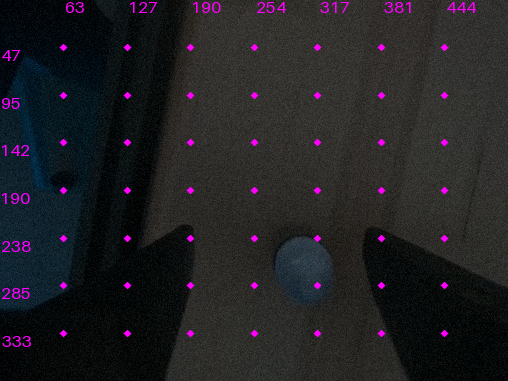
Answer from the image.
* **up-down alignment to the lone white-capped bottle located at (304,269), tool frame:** 0.5 cm down
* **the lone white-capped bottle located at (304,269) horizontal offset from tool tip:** 0.7 cm to the right
